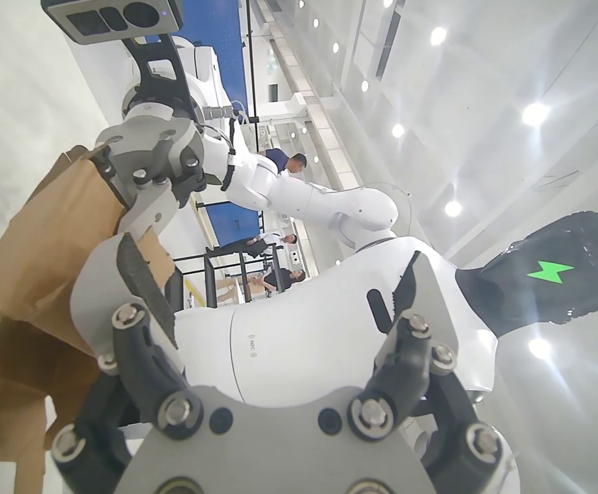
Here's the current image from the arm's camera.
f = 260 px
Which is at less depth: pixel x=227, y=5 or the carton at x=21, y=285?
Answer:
the carton at x=21, y=285
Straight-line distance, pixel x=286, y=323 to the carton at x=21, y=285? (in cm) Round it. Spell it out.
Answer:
forty-one centimetres
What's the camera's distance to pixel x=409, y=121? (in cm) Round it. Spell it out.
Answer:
four hundred fifty-seven centimetres
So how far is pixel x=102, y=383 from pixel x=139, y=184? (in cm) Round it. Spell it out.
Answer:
twelve centimetres
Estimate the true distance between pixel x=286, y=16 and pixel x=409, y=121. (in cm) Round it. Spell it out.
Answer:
five hundred seven centimetres
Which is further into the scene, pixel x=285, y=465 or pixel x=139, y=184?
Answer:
pixel x=139, y=184
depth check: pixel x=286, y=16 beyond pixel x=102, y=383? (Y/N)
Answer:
Y
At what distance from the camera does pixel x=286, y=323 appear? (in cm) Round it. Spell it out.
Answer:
forty-six centimetres
